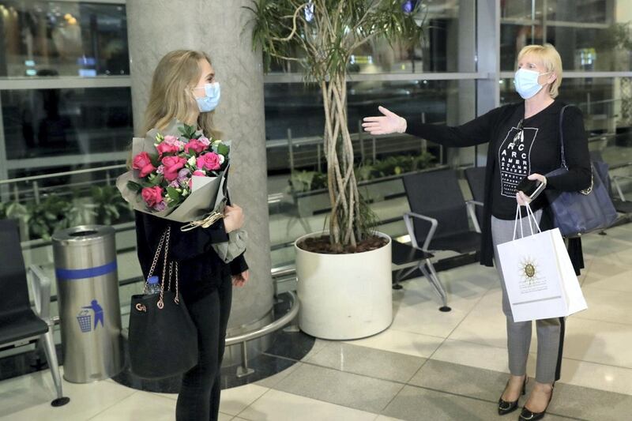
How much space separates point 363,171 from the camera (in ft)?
20.9

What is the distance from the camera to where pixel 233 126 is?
3867mm

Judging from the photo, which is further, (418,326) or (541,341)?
(418,326)

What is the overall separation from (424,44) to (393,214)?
6.39ft

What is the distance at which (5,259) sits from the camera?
12.1 feet

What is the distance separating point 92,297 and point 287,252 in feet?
7.37

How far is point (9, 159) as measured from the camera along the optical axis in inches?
183

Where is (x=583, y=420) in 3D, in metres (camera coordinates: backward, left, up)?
(-3.10, -1.31, -1.03)

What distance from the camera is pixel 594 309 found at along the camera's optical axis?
186 inches

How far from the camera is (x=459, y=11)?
699 cm

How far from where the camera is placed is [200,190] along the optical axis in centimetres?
206

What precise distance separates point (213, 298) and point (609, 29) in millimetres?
8903

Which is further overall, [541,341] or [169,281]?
[541,341]

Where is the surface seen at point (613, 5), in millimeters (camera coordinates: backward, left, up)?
(-9289, -4385, 3017)

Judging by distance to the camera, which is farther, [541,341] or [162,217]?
[541,341]

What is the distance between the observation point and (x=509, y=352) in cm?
320

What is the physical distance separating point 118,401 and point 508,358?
220 cm

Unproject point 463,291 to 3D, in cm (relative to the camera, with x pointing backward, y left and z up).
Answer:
(-528, -124, -68)

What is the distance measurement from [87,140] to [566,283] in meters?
3.81

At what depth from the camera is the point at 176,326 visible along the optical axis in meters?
2.16

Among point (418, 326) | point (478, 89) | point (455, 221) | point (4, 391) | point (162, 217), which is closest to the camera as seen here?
point (162, 217)

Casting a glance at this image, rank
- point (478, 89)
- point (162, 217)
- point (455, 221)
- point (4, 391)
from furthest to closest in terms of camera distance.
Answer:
1. point (478, 89)
2. point (455, 221)
3. point (4, 391)
4. point (162, 217)

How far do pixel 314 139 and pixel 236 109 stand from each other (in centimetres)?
215
